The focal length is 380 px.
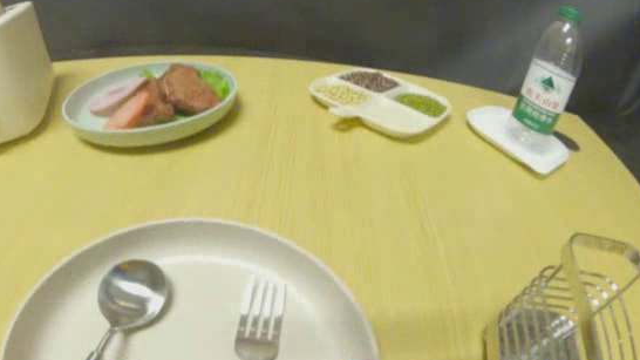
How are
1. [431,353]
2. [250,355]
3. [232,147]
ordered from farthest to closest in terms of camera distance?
[232,147] → [431,353] → [250,355]

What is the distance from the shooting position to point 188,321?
20.7 centimetres

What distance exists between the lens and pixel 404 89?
53.3 cm

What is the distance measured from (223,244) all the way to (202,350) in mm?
85

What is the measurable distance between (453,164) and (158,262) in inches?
12.59

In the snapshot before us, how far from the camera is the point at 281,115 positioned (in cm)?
45.5

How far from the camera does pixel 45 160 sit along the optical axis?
33.5 centimetres

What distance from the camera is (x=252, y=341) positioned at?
20.2cm

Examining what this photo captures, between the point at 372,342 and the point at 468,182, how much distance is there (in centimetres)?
25.4

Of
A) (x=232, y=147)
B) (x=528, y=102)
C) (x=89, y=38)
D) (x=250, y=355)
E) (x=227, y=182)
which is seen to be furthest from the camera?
(x=89, y=38)

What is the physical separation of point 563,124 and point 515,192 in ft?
1.060

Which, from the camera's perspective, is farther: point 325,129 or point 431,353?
point 325,129

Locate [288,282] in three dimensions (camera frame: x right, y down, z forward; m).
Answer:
(-0.019, 0.075, 0.238)

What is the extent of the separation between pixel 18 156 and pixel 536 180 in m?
0.602

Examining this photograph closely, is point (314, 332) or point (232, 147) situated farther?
point (232, 147)

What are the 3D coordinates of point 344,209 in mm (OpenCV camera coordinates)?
(21, 28, 325)

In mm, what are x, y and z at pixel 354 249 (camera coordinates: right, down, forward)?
(27, 59, 287)

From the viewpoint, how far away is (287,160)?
376mm

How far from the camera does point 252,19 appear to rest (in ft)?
2.176

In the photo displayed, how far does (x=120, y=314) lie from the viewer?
0.636ft

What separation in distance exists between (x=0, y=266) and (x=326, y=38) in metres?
0.661

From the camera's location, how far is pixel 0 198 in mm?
278

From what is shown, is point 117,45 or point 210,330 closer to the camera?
point 210,330
